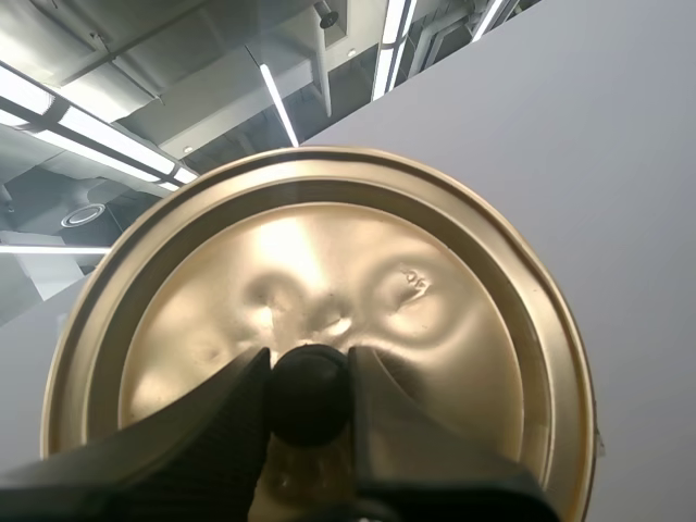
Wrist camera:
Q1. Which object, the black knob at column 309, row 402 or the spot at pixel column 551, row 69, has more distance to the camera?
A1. The spot at pixel column 551, row 69

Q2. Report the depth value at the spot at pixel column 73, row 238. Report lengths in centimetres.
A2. 249.8cm

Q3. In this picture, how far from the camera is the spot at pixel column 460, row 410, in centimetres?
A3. 13.7cm

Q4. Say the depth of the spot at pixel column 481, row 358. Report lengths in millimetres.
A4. 140mm

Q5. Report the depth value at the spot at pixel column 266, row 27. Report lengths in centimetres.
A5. 202.4cm

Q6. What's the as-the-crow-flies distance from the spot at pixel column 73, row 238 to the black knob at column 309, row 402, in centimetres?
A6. 291.2cm

